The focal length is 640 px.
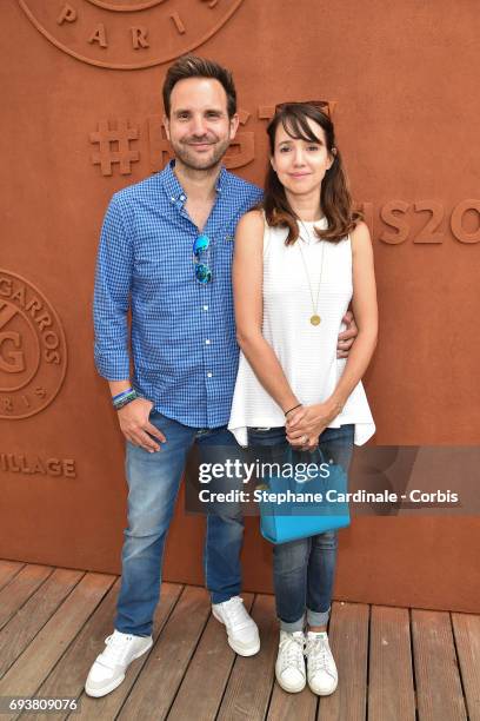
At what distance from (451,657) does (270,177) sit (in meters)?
1.92

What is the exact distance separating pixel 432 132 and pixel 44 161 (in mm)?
1536

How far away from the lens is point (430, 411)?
2543mm

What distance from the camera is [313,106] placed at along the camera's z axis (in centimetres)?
198

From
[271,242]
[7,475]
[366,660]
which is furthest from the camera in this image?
[7,475]

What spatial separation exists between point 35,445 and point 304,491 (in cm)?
152

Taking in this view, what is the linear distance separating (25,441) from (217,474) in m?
1.12

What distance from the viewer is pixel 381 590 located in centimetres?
278

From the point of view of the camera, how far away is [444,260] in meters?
2.40

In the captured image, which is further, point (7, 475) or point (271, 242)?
point (7, 475)

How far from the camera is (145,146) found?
254cm

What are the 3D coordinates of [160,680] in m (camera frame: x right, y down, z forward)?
(-0.30, 1.19, 2.38)

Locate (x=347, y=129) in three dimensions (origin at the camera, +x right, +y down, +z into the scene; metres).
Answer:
(0.40, -0.85, 2.35)

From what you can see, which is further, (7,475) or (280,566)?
(7,475)

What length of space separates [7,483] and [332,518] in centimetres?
177

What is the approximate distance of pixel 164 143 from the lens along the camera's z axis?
250 cm

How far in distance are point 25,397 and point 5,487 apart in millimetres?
506

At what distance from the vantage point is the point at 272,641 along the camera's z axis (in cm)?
257

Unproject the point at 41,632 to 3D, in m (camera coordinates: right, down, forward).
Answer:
(-0.82, 1.13, 2.67)

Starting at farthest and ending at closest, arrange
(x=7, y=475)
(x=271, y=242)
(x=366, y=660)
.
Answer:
(x=7, y=475) → (x=366, y=660) → (x=271, y=242)

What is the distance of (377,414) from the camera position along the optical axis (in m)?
2.59

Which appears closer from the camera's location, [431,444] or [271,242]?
[271,242]

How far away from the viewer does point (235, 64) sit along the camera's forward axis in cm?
239
